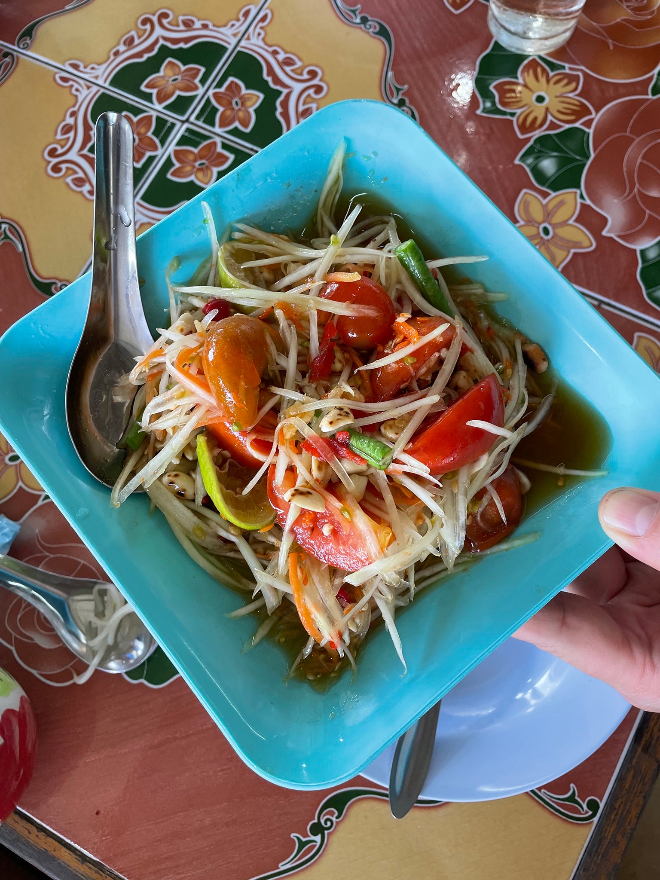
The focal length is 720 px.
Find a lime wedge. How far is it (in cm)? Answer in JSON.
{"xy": [232, 490], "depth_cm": 26.2}
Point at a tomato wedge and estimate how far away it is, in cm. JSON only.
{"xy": [341, 534], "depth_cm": 25.3}
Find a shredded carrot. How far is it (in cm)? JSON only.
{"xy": [301, 597], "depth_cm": 26.4}
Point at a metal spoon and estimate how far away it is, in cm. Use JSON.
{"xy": [108, 310], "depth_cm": 27.1}
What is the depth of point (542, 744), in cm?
32.8
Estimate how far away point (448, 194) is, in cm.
27.7
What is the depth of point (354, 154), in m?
0.285
